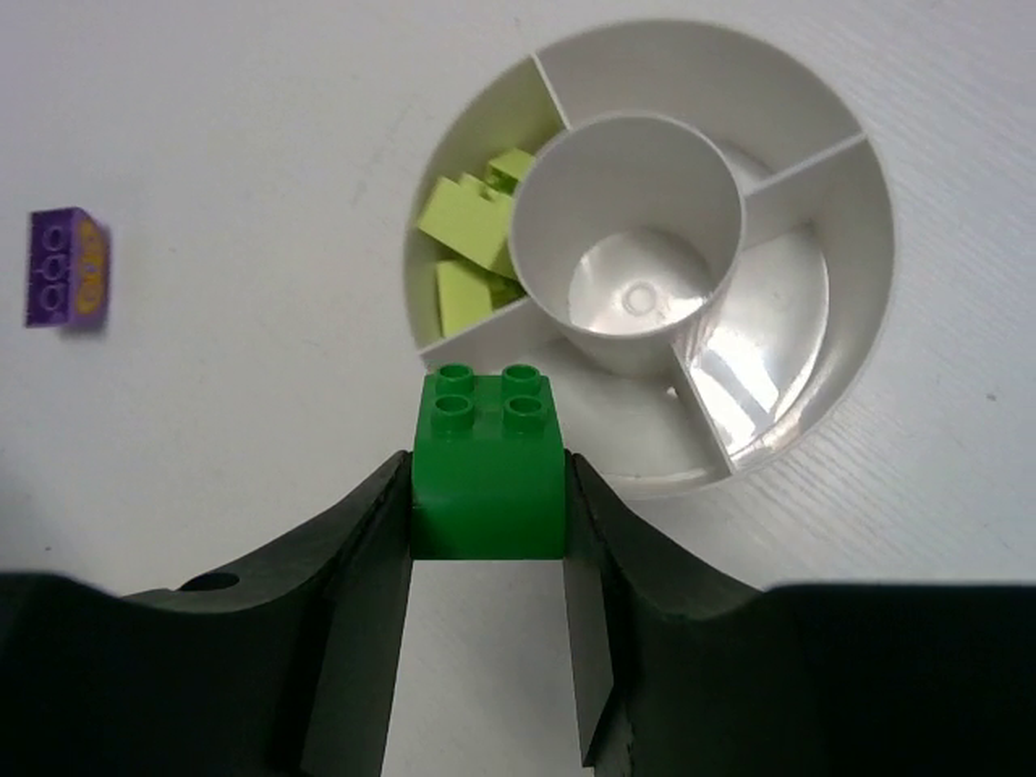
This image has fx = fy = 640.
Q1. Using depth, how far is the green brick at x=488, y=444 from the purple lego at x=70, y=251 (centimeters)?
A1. I'd say 32.1 centimeters.

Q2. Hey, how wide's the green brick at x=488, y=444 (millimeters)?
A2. Roughly 31 millimeters.

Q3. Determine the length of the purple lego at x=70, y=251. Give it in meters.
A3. Approximately 0.062 meters.

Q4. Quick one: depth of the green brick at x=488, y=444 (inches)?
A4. Somewhere near 5.4 inches.

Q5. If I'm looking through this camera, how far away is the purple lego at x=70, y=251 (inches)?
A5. Roughly 13.3 inches.

